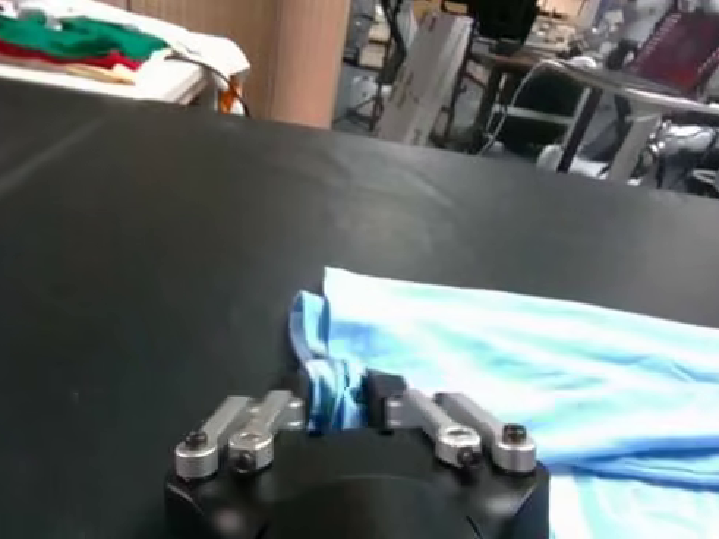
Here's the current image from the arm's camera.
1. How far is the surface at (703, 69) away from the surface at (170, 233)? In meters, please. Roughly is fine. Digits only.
1.8
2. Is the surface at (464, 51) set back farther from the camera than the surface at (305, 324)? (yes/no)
yes
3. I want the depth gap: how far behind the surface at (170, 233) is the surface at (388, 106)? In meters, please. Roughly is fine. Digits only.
2.7
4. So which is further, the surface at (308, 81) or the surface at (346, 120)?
surface at (346, 120)
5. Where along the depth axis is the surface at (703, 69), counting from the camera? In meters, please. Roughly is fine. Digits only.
1.6
